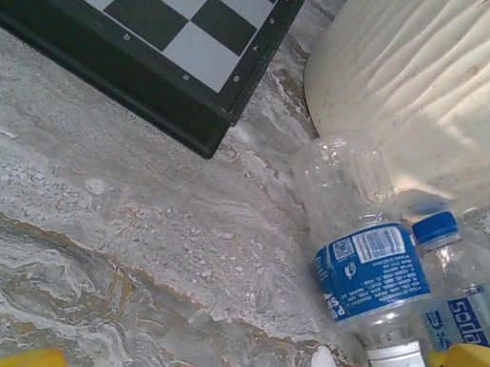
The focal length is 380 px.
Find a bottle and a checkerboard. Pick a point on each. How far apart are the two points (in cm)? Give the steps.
Bottle: pixel (373, 286), depth ≈ 21.7 cm
Checkerboard: pixel (203, 34), depth ≈ 24.6 cm
Difference in the image plane ≈ 19.1 cm
Depth difference = 24.6 − 21.7 = 2.9 cm
Total distance = √(difference in the image plane² + depth difference²) = √(19.1² + 2.9²) = 19.3 cm
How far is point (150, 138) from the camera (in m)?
0.246
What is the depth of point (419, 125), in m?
0.250
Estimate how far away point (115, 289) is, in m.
0.201
